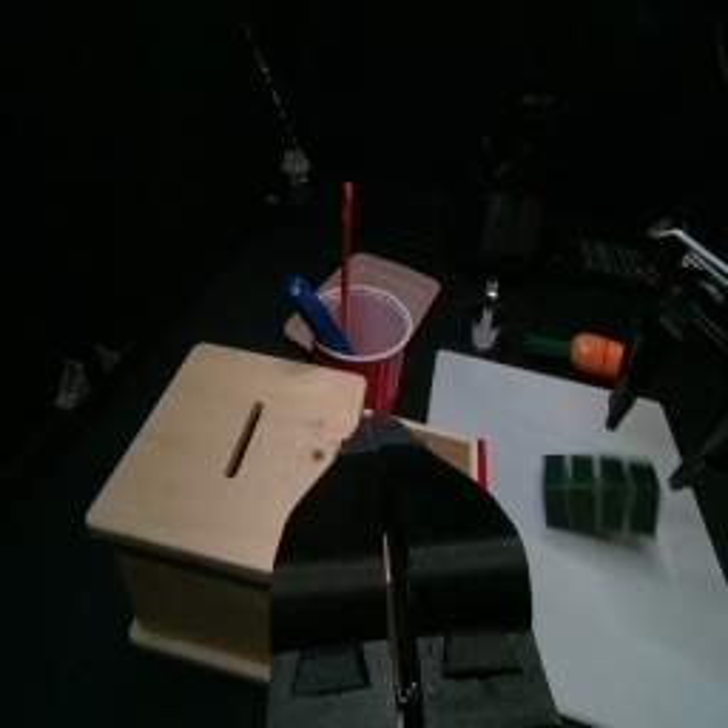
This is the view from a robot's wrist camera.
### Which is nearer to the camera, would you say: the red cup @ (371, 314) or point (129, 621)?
point (129, 621)

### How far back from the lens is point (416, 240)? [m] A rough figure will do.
approx. 0.71 m

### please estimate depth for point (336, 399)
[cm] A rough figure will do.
approx. 32 cm

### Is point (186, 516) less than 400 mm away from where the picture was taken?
yes

